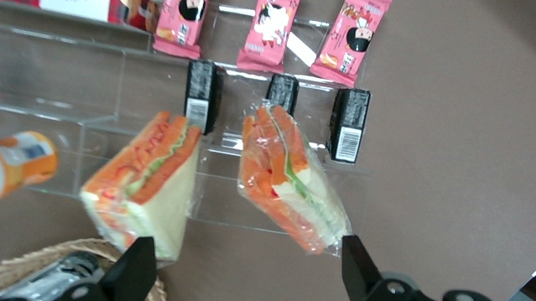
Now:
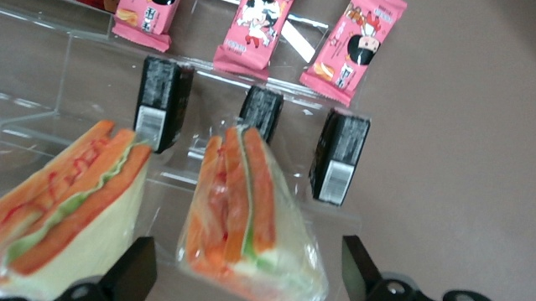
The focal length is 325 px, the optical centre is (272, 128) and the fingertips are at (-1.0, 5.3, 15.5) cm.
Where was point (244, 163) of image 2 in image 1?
[276, 126]
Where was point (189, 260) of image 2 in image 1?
[247, 188]
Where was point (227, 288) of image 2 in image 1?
[274, 216]
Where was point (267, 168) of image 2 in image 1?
[293, 126]
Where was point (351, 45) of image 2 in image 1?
[349, 37]
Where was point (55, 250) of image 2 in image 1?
[153, 191]
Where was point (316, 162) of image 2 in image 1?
[330, 131]
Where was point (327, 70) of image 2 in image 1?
[331, 60]
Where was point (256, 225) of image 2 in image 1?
[292, 158]
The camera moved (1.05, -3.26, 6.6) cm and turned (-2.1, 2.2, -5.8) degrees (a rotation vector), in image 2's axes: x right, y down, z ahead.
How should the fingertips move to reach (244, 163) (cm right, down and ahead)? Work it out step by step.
Match in image 1: (276, 126)
Lens distortion: small
Corrected for the turn = (276, 126) rotated by (2.1, -2.2, 5.8) degrees = (264, 114)
Disparity in y = 114 − 163 = -49 px
Pixels from centre = 114 − 128 = -14 px
Depth = (focal length × move down − pixels from centre × move ahead) ÷ disparity = (325 × (-3.26) − (-14) × 6.6) ÷ (-49) = (-1059.5 − (-92.4)) ÷ (-49) = -967.1 ÷ (-49) = 19.7 cm
Right of the camera = (x − centre x) × depth ÷ focal length = (244 − 272) × 19.7 ÷ 325 = -1.7 cm
Down from the camera = (y − centre y) × depth ÷ focal length = (163 − 128) × 19.7 ÷ 325 = 2.1 cm
From the fingertips = (right, down, depth) − fingertips = (-1.7, 2.1, 19.7) − (-1.0, 5.3, 15.5) = (-0.7, -3.2, 4.2) cm
Is that point where the fingertips would close? no
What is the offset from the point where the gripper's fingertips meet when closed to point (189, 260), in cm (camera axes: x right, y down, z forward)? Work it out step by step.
Match in image 1: (247, 188)
Lens distortion: small
Corrected for the turn = (247, 188) rotated by (2.1, -2.2, 5.8) degrees = (229, 173)
Disparity in y = 173 − 260 = -87 px
Pixels from centre = 173 − 128 = 45 px
Depth = (focal length × move down − pixels from centre × move ahead) ÷ disparity = (325 × (-3.26) − 45 × 6.6) ÷ (-87) = (-1059.5 − 297) ÷ (-87) = -1356.5 ÷ (-87) = 15.6 cm
Right of the camera = (x − centre x) × depth ÷ focal length = (189 − 272) × 15.6 ÷ 325 = -4.0 cm
Down from the camera = (y − centre y) × depth ÷ focal length = (260 − 128) × 15.6 ÷ 325 = 6.3 cm
From the fingertips = (right, down, depth) − fingertips = (-4.0, 6.3, 15.6) − (-1.0, 5.3, 15.5) = (-3.0, 1.0, 0.1) cm
Is that point where the fingertips would close? maybe
